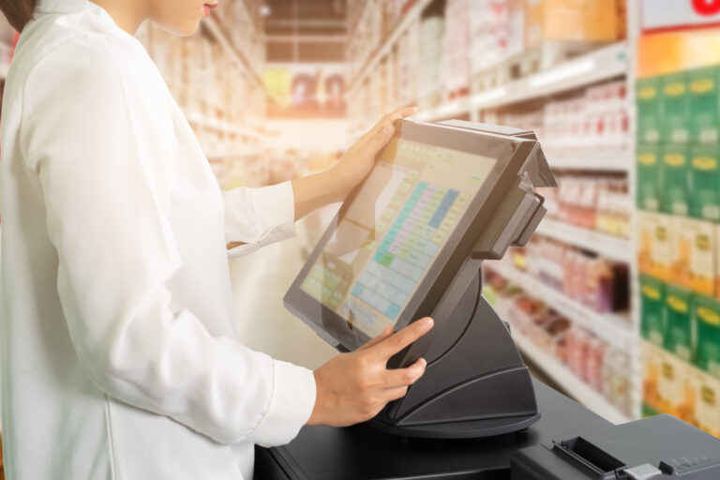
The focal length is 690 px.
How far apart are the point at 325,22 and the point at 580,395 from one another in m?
11.5

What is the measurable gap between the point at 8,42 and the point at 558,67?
1.93 meters

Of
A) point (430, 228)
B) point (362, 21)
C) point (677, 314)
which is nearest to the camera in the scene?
point (430, 228)

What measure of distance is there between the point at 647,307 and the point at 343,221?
1671 mm

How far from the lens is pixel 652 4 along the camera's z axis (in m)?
2.17

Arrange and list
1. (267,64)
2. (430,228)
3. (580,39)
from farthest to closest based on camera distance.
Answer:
(267,64) > (580,39) > (430,228)

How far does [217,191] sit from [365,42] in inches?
332

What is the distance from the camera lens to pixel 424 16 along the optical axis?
5.06 metres

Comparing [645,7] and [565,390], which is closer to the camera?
[645,7]

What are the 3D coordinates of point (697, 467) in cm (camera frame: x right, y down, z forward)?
(30, 20, 60)

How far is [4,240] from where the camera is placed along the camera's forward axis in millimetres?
701

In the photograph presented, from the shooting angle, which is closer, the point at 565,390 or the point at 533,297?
the point at 565,390

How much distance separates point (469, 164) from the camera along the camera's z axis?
0.77 metres

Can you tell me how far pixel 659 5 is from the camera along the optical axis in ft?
7.08

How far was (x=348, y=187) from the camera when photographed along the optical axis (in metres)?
1.07

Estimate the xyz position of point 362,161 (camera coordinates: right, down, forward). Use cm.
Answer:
(0, -12, 102)

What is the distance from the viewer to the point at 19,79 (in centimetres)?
64

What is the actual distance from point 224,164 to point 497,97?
9.51ft

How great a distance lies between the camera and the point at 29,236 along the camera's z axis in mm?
685

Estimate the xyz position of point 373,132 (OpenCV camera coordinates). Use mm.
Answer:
(20, -159, 1018)

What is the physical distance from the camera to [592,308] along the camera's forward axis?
8.82 ft

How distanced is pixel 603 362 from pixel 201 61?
11.4ft
